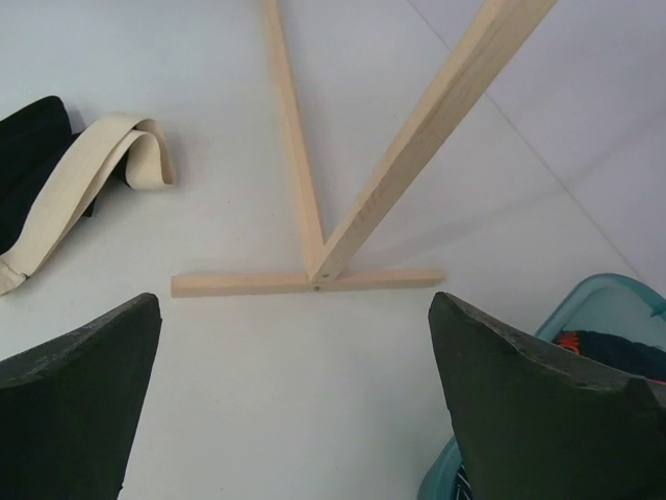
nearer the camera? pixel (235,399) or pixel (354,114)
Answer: pixel (235,399)
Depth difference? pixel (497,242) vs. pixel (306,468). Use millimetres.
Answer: 185
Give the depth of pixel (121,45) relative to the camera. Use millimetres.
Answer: 510
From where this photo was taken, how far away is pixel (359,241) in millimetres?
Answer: 361
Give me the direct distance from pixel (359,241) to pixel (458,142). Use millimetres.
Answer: 323
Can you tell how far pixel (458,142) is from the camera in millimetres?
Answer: 614
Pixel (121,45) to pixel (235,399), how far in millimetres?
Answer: 427
